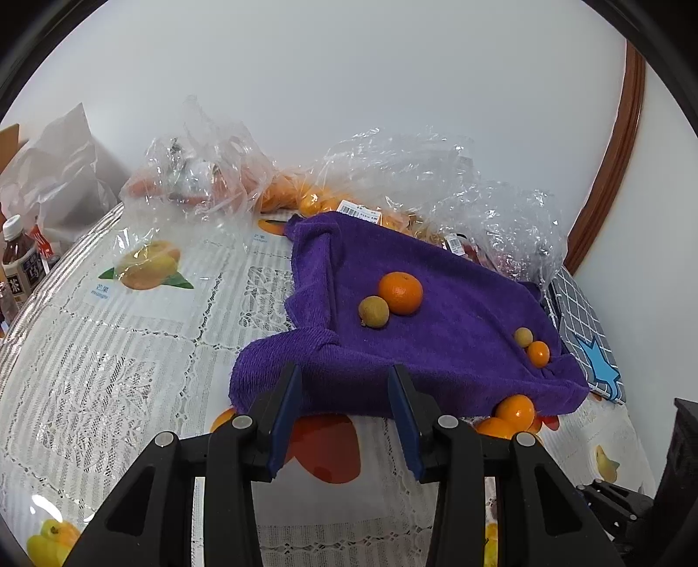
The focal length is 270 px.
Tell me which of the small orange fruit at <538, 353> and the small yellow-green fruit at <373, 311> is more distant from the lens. As for the small orange fruit at <538, 353> and the small yellow-green fruit at <373, 311>, the farther away is the small orange fruit.
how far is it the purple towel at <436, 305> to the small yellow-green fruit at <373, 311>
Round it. The actual distance between the purple towel at <436, 305> and the small yellow-green fruit at <373, 311> is close to 10 centimetres.
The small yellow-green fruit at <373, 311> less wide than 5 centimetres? yes
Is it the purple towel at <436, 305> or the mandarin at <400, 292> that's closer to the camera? Of the purple towel at <436, 305> and the mandarin at <400, 292>, nearest the camera position is the mandarin.
